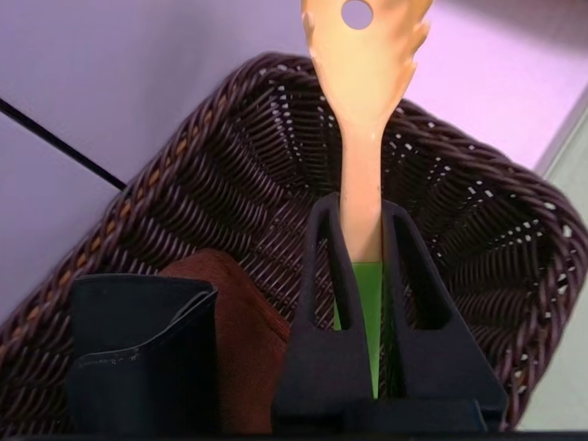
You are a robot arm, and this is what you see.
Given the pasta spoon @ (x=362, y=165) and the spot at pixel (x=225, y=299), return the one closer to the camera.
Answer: The pasta spoon @ (x=362, y=165)
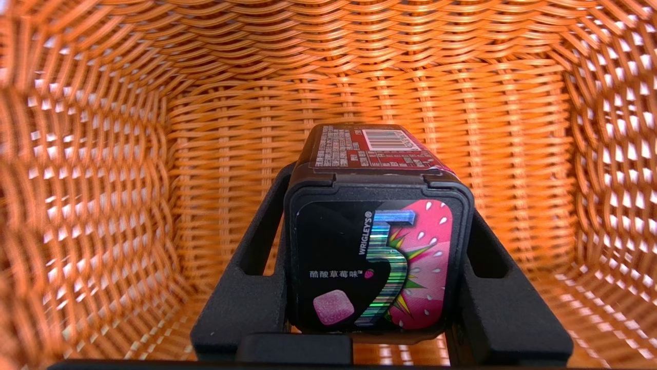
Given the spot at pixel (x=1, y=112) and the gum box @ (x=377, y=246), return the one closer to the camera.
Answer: The gum box @ (x=377, y=246)
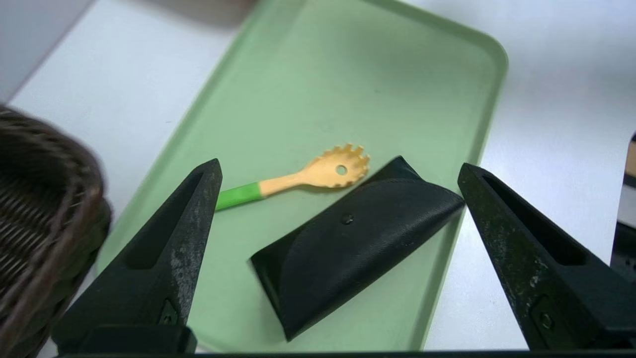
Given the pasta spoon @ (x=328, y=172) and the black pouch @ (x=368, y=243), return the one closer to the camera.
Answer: The black pouch
